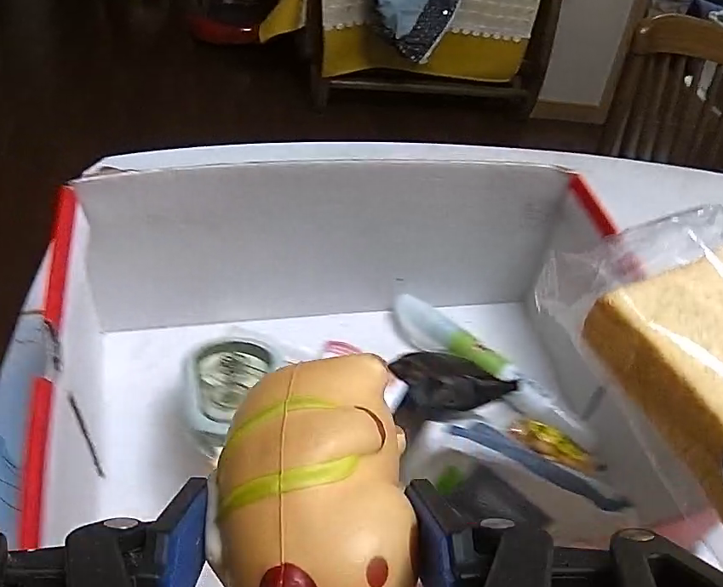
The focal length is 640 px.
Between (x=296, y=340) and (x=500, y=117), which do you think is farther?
(x=500, y=117)

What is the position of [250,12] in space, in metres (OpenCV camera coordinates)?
(-0.414, -1.113, 2.308)

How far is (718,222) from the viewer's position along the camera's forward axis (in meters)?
0.205

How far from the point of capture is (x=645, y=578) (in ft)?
0.250

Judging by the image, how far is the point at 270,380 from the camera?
5.49 inches

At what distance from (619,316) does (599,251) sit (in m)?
0.022

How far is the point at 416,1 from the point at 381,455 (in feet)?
5.693

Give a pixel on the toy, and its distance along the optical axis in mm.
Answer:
(316, 498), 114 mm

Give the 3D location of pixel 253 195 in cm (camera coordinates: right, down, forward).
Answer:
(-5.4, -5.0, 31.7)

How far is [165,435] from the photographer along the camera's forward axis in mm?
313

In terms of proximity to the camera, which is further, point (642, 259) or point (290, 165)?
point (290, 165)

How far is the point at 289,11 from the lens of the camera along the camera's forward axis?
1.816 metres

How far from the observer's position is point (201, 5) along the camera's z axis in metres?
2.403

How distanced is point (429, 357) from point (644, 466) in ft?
0.413

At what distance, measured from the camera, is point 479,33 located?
1.834m

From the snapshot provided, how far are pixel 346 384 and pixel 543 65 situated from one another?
2.113 m

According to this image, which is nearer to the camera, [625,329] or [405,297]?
[625,329]

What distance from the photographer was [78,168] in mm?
1657
